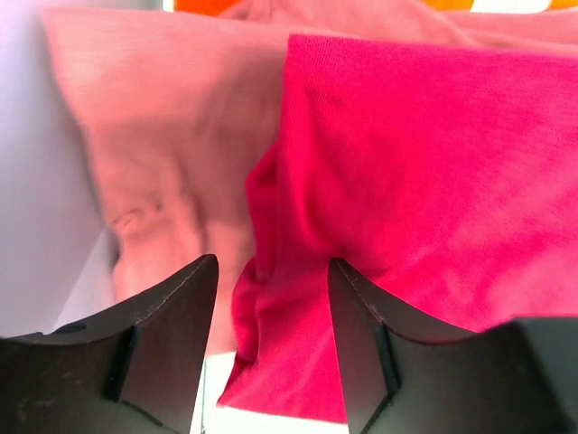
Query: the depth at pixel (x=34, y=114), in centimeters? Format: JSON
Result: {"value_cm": 11.1}
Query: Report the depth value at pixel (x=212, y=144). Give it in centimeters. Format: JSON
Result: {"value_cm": 13.2}
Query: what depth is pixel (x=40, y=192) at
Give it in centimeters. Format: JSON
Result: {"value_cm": 11.9}
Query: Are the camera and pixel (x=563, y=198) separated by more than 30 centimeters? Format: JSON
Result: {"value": false}
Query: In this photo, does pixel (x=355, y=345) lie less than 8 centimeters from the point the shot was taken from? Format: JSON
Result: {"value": false}
